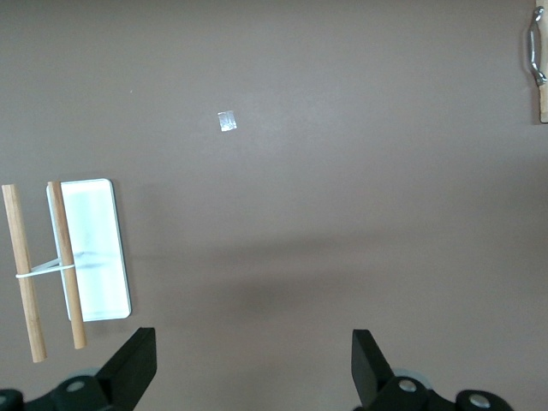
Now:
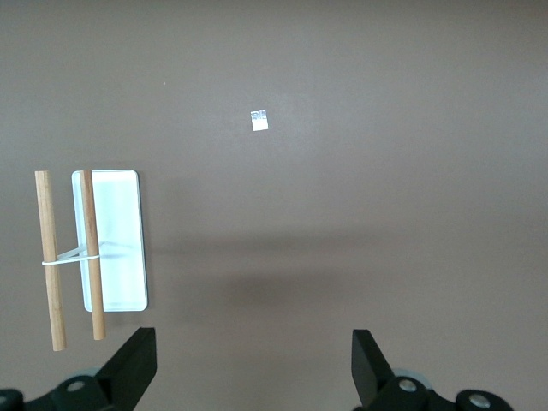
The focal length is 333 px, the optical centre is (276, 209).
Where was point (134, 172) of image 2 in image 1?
[107, 181]
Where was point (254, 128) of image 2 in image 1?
[223, 129]
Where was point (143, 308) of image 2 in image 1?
[127, 315]
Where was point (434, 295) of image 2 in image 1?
[415, 283]
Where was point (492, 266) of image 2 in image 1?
[471, 249]
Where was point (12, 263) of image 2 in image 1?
out of view
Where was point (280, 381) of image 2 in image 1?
[268, 379]
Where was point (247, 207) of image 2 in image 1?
[221, 208]
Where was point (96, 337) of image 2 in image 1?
[77, 346]
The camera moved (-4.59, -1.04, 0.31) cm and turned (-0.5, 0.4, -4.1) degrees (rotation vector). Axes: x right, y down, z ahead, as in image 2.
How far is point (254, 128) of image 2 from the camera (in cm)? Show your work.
Same point in image 1: (223, 129)
Lens distortion: small
Corrected for the turn = (223, 129) rotated by (0.5, -0.4, 4.1) degrees = (226, 122)
Parallax in x = 226 − 254 = -28 px
Pixels from centre = 226 − 276 = -50 px
Depth = (focal length × move right − pixels from centre × move ahead) ÷ parallax = (333 × (-4.59) − (-50) × 0.31) ÷ (-28) = (-1528.47 − (-15.5)) ÷ (-28) = -1512.97 ÷ (-28) = 54.0 cm
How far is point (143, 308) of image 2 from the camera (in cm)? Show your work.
Same point in image 1: (127, 315)
Lens distortion: small
Corrected for the turn = (127, 315) rotated by (0.5, -0.4, 4.1) degrees = (117, 301)
Parallax in x = 117 − 143 = -26 px
Pixels from centre = 117 − 276 = -159 px
Depth = (focal length × move right − pixels from centre × move ahead) ÷ parallax = (333 × (-4.59) − (-159) × 0.31) ÷ (-26) = (-1528.47 − (-49.29)) ÷ (-26) = -1479.18 ÷ (-26) = 56.9 cm
